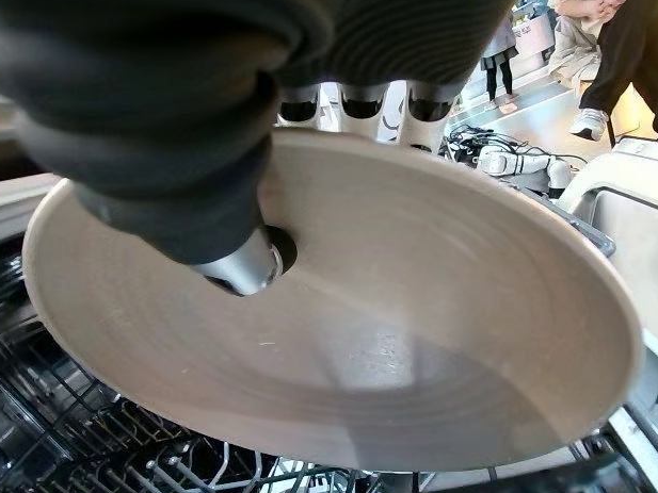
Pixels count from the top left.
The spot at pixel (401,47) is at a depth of 76 millimetres.
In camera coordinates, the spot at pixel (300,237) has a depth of 117 millimetres.
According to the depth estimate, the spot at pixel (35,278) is 118 millimetres from the camera.
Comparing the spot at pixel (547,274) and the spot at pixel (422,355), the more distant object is the spot at pixel (422,355).
